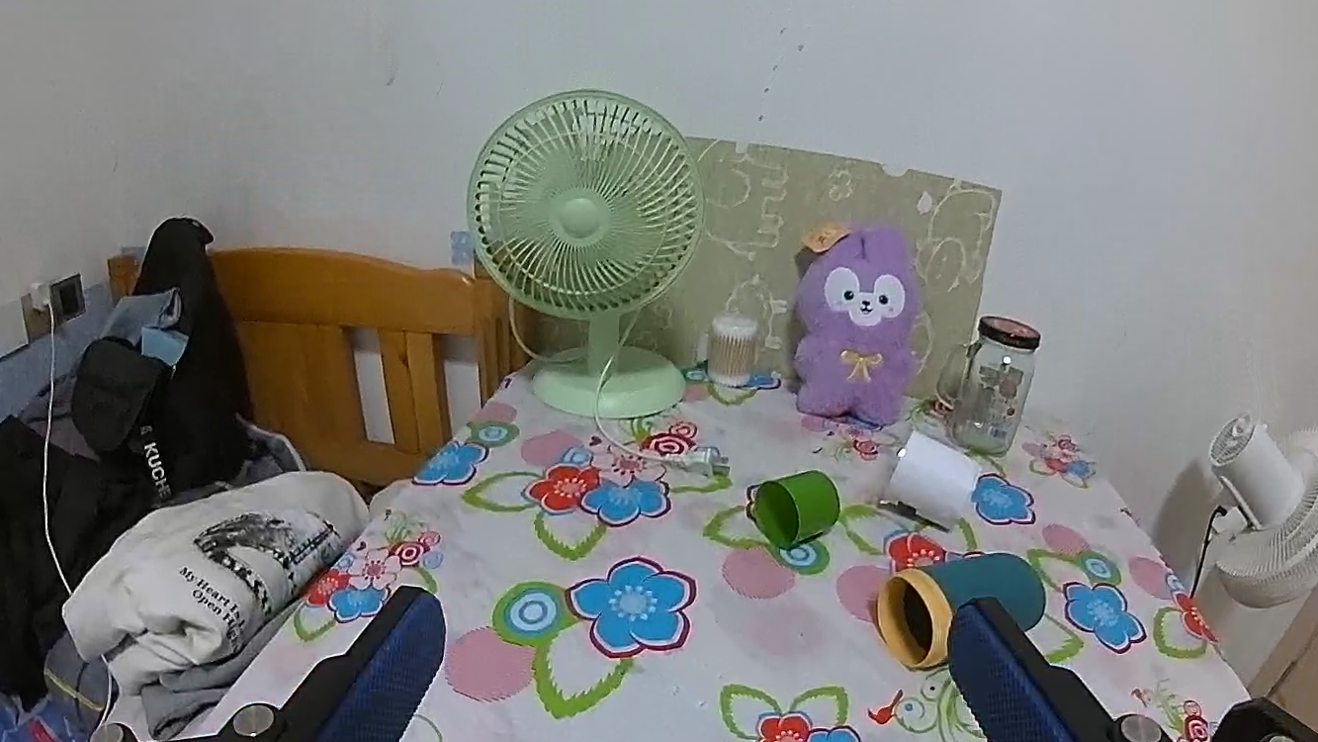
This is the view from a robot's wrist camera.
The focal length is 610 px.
Width-wise, the green cup comes in at 2.8 in.
The z-distance from the camera to the green cup is 18.6 in.
